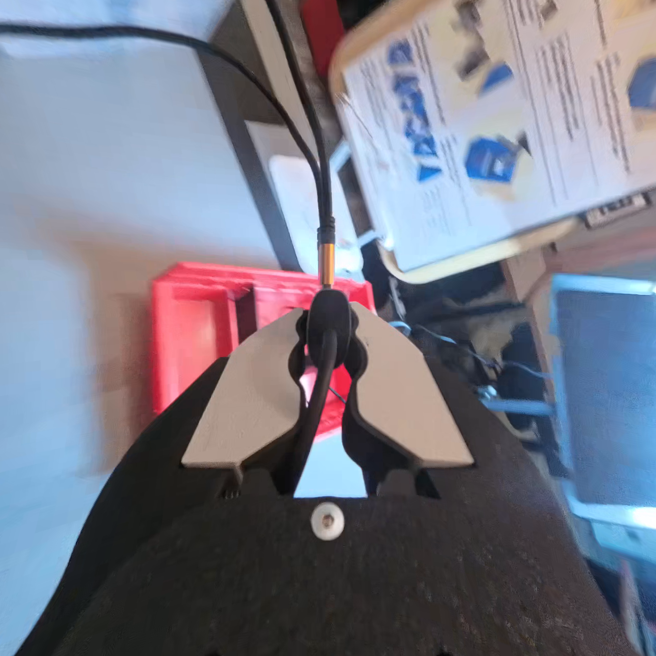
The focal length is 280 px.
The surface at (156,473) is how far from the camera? Approx. 61 millimeters.
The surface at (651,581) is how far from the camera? Approx. 2210 millimeters.
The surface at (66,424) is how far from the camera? Approx. 273 millimeters.
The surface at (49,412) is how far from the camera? Approx. 266 millimeters.
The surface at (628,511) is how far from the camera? Approx. 197 millimeters.
